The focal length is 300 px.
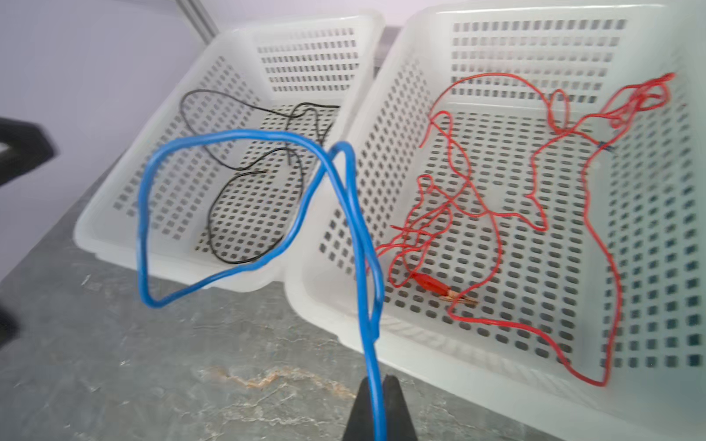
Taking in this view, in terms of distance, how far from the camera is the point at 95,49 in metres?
0.571

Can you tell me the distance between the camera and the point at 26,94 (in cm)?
51.7

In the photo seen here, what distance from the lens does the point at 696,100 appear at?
191 millimetres

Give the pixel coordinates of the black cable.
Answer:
(209,227)

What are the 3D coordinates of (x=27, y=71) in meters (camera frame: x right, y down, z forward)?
(-0.506, -0.218, 0.512)

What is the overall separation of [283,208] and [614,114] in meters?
0.373

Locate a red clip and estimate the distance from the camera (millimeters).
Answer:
(430, 284), 275 millimeters

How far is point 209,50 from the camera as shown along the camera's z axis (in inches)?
17.50

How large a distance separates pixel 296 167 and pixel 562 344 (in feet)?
1.178

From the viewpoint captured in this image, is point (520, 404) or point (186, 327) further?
point (186, 327)

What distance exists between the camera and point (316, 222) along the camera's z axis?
241 millimetres

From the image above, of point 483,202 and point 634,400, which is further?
point 483,202

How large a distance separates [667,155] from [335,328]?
0.892ft

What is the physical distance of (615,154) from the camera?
0.899 feet

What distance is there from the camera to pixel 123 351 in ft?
1.218

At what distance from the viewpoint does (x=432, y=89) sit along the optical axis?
0.377m

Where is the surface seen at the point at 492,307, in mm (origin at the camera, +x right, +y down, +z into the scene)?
(127, 74, 259)

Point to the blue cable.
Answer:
(378, 410)

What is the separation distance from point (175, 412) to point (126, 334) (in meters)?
0.126

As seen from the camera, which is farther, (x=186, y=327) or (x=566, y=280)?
(x=186, y=327)
